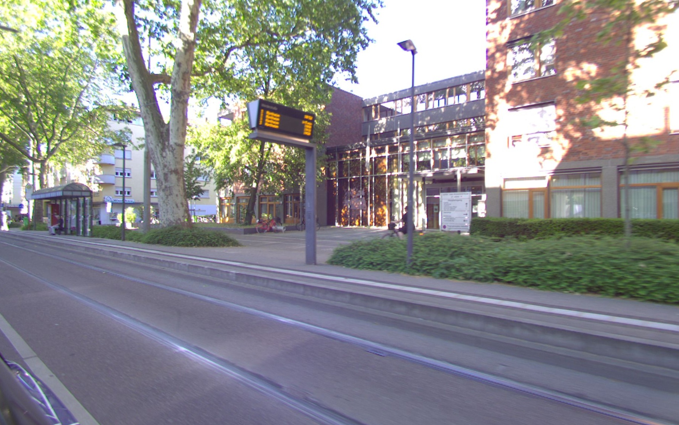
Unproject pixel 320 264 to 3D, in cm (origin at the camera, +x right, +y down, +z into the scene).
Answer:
(-47, 122, 909)

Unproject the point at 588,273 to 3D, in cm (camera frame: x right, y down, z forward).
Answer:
(384, 91, 578)

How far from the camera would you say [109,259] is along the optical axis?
11731 mm

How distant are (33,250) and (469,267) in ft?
63.0

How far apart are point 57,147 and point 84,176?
28.4 m

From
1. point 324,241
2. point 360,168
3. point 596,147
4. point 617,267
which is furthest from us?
point 360,168

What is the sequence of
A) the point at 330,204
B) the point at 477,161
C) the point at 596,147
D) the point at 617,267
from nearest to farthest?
the point at 617,267
the point at 596,147
the point at 477,161
the point at 330,204

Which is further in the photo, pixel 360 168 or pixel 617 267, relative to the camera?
pixel 360 168

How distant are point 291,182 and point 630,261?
2491cm

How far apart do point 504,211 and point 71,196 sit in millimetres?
22350

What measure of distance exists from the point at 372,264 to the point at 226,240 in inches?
366

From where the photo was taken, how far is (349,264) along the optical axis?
8.65m

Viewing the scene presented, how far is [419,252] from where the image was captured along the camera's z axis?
8029mm

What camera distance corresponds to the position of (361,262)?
850 centimetres

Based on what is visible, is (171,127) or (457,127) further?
(457,127)

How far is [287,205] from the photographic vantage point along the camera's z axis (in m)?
36.4

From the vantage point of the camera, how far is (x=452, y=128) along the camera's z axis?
27687 mm

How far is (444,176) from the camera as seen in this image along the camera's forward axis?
23.0 metres

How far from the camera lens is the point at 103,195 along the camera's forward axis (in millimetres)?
53472

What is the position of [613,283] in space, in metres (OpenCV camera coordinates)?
(4.04, 1.02, 5.55)

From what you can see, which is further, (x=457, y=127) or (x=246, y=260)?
(x=457, y=127)

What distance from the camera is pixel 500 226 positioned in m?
15.9

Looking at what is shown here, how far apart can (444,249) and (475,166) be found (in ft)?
66.5
